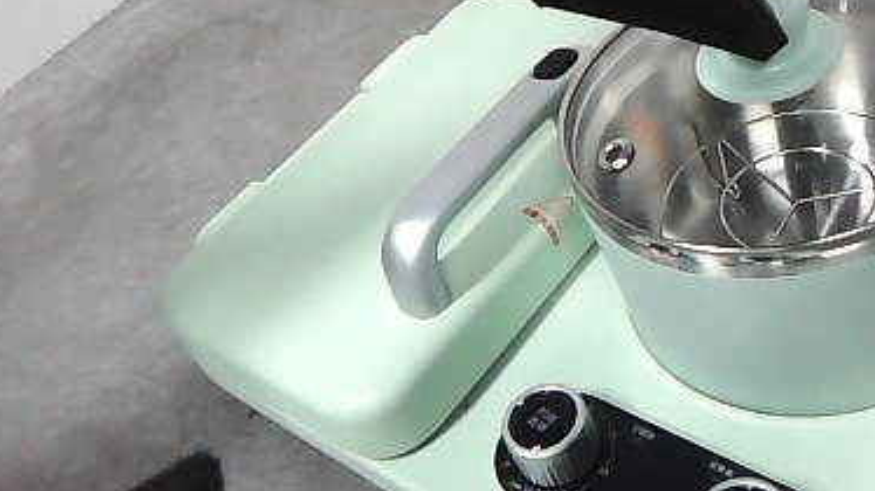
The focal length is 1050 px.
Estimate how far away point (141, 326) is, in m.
0.618
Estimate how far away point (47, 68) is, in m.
0.891
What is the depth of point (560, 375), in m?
0.423
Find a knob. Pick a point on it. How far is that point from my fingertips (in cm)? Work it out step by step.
Where the fingertips would meet: at (572, 484), depth ≈ 12.3 cm
Knob: at (553, 438), depth ≈ 38.0 cm
Forward = object depth - fingertip depth = 38.0 - 12.3 = 25.7 cm
Right of the fingertips ≈ -0.5 cm
Down from the fingertips ≈ 4.5 cm
Straight-line distance = √(forward² + right² + down²) = √(25.7² + (-0.5)² + 4.5²) = 26.1 cm
